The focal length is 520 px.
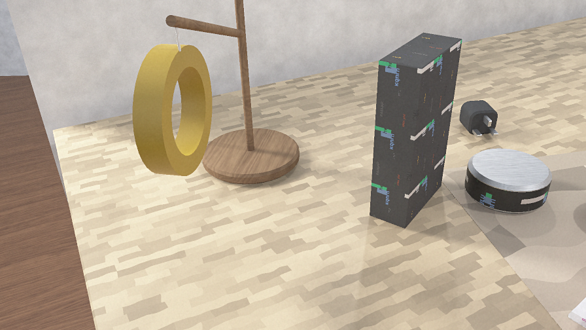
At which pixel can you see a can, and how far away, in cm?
[507, 181], 53.4 cm

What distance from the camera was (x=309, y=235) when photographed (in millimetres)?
524

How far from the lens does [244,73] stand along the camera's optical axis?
593 mm

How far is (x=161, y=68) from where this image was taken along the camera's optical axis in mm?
401

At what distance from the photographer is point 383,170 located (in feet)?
1.679

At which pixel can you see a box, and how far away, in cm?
[412, 126], 47.0 cm

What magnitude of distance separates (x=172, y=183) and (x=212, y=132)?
131 mm

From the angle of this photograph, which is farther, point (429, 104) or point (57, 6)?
point (57, 6)

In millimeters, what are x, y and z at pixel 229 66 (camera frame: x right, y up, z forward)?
(-105, 163, 860)

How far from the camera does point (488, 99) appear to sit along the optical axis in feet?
2.597

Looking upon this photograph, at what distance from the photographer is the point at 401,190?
0.509 metres

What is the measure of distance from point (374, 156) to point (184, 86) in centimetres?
19.3

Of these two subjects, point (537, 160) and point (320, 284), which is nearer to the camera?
point (320, 284)

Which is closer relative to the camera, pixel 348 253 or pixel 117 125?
pixel 348 253

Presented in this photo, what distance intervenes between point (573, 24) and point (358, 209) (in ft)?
2.711

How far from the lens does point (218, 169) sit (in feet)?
2.005

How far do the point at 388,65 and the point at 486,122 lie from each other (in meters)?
0.272

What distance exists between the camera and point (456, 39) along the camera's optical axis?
50.2cm

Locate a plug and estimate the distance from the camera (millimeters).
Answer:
(479,118), 680 millimeters

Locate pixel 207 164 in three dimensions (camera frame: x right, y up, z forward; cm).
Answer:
(-10.2, 0.0, 62.4)
